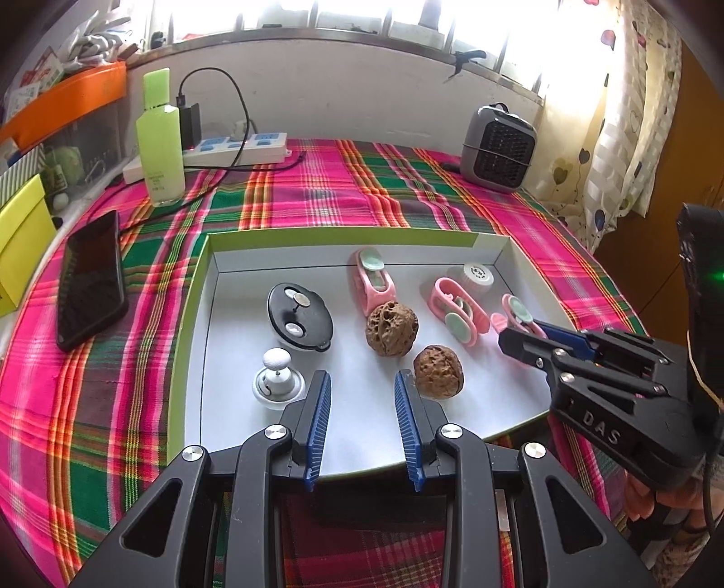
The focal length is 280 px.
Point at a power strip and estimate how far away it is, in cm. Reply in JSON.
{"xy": [235, 147], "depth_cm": 29.8}
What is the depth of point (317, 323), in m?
0.156
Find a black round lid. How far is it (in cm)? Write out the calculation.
Location: (299, 321)
Endpoints: (267, 302), (333, 333)
Apparent size = sqrt((333 - 267)^2 + (333 - 302)^2) = 73 px
True size: about 4.1 cm
Distance = focal length * true size / apparent size = 280 * 4.1 / 73 = 15.7 cm
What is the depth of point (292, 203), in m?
0.257
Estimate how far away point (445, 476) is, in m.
0.064
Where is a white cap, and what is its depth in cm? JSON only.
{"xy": [473, 277], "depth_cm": 19.3}
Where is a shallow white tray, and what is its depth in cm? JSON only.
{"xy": [199, 319], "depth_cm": 13.8}
